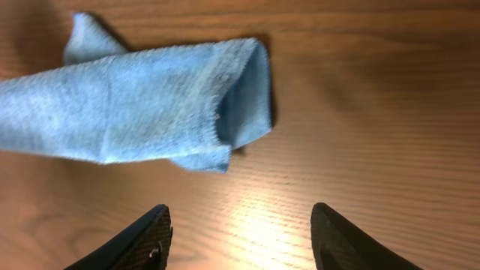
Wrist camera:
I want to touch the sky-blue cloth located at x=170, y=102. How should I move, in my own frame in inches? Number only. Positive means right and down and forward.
-2.4, -0.3, 5.3
